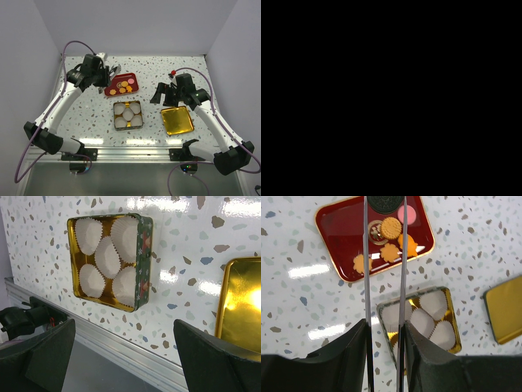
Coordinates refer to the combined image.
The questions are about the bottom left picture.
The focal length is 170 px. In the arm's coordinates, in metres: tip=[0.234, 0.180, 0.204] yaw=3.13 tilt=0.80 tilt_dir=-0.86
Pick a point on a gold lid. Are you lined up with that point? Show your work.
Gold lid: pixel (239, 304)
Where the gripper would land if lowered vertically: (186, 285)
Gap right in the picture ≈ 0.083 m
Gap up in the picture ≈ -0.020 m
Picture right, in the arm's axes = (cos(yaw), sin(yaw)) = (cos(3.13), sin(3.13)) = (-1.000, 0.012)
Picture up, in the arm's axes = (-sin(yaw), cos(yaw)) = (-0.012, -1.000)
Move = gap right × picture right + gap up × picture up = 0.083 × (-1.000, 0.012) + (-0.020) × (-0.012, -1.000) = (-0.083, 0.021) m
Target = tip + move = (0.234, 0.180) + (-0.083, 0.021) = (0.151, 0.201) m
Distance to move = √((-0.083)² + 0.021²) = 0.086 m
Lined up (within 0.02 m)? 0.086 ≥ 0.02, so no
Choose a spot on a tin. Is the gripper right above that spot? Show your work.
Tin: pixel (141, 261)
Where the gripper would land if lowered vertically: (186, 285)
Gap right in the picture ≈ -0.069 m
Gap up in the picture ≈ 0.040 m
Picture right, in the arm's axes = (cos(yaw), sin(yaw)) = (cos(3.13), sin(3.13)) = (-1.000, 0.012)
Picture up, in the arm's axes = (-sin(yaw), cos(yaw)) = (-0.012, -1.000)
Move = gap right × picture right + gap up × picture up = -0.069 × (-1.000, 0.012) + 0.040 × (-0.012, -1.000) = (0.069, -0.041) m
Target = tip + move = (0.234, 0.180) + (0.069, -0.041) = (0.303, 0.139) m
Distance to move = √(0.069² + (-0.041)²) = 0.080 m
Lined up (within 0.02 m)? 0.080 ≥ 0.02, so no
